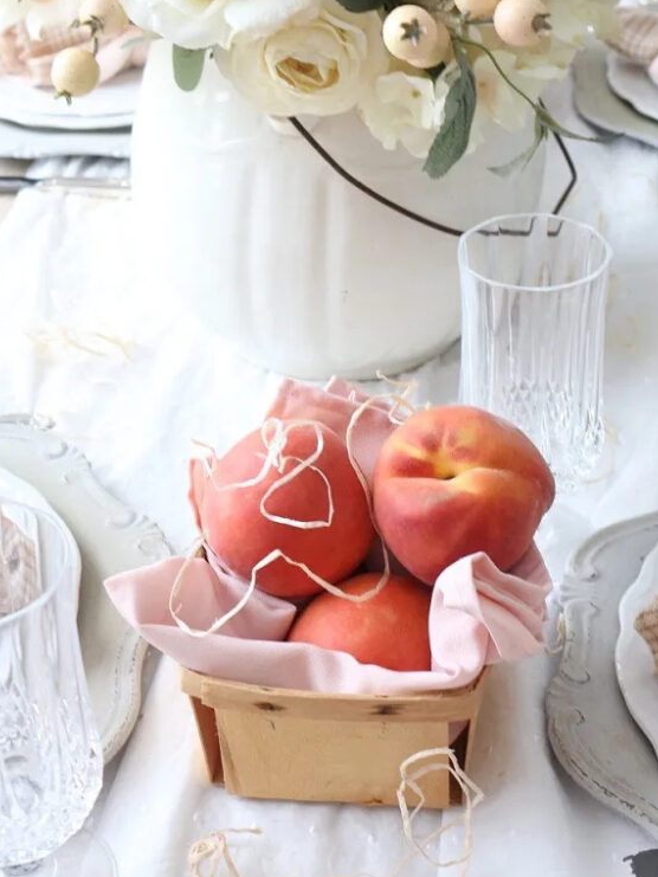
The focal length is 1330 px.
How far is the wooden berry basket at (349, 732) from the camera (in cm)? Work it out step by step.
Edge pixels: (197, 734), (472, 739)
Real span ≈ 12.3 cm
Span in the image = sqrt((472 - 197)^2 + (739 - 734)^2) = 275 px
Distance = focal length * real span / span in the image = 1330 * 12.3 / 275 = 59.5 cm
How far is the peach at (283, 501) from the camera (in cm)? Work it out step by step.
Edge pixels: (243, 437), (321, 592)
Real span ≈ 8.0 cm
Span in the image = sqrt((321 - 243)^2 + (592 - 437)^2) = 174 px
Distance = focal length * real span / span in the image = 1330 * 8.0 / 174 = 61.1 cm
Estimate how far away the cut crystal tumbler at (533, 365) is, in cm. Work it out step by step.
Edge pixels: (557, 216), (557, 485)
Real span ≈ 15.5 cm
Span in the image = 485 - 216 = 269 px
Distance = focal length * real span / span in the image = 1330 * 15.5 / 269 = 76.6 cm
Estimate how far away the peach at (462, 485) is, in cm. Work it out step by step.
Edge pixels: (371, 493), (554, 493)
Real span ≈ 8.4 cm
Span in the image = 554 - 371 = 183 px
Distance = focal length * real span / span in the image = 1330 * 8.4 / 183 = 61.0 cm
